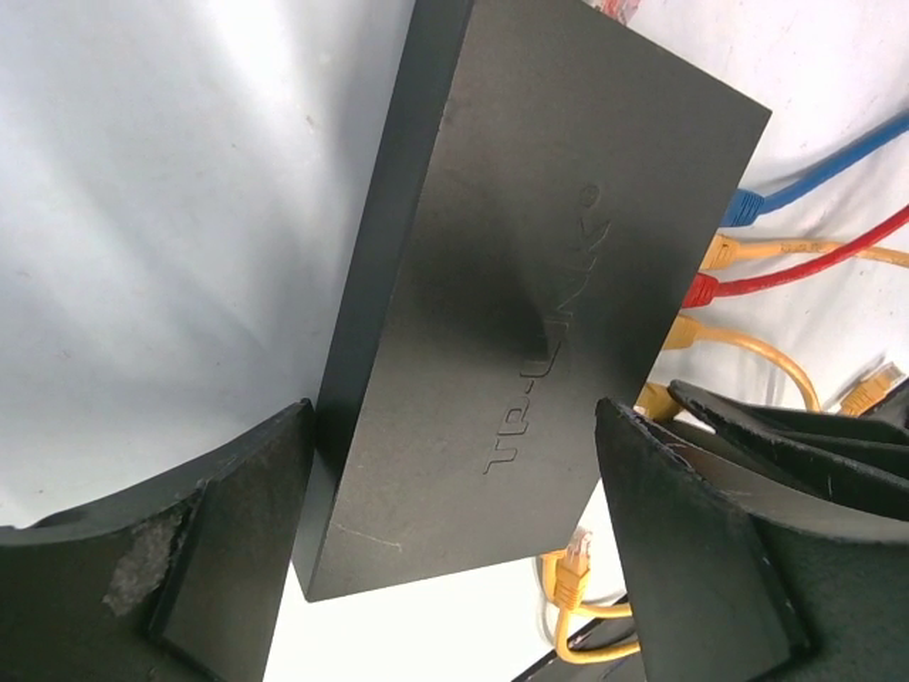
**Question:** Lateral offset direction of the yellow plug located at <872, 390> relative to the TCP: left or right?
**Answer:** right

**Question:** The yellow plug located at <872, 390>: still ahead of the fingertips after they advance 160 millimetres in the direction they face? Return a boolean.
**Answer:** false

